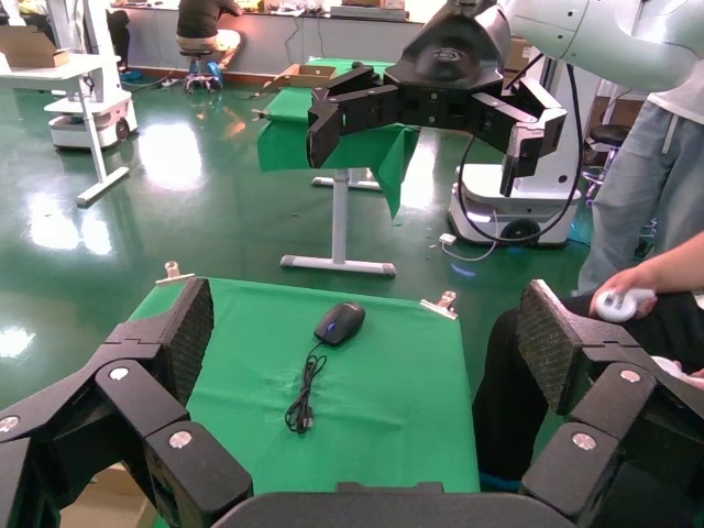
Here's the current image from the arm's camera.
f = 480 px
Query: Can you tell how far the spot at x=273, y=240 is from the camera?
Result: 2.02 meters
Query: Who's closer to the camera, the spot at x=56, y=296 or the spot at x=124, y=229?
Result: The spot at x=56, y=296
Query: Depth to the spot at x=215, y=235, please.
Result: 2.03 meters
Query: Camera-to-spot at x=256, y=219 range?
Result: 2.16 meters
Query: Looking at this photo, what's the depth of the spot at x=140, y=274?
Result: 1.76 meters
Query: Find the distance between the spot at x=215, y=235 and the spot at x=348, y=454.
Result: 1.58 meters
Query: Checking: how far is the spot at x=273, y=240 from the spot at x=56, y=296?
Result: 0.83 meters
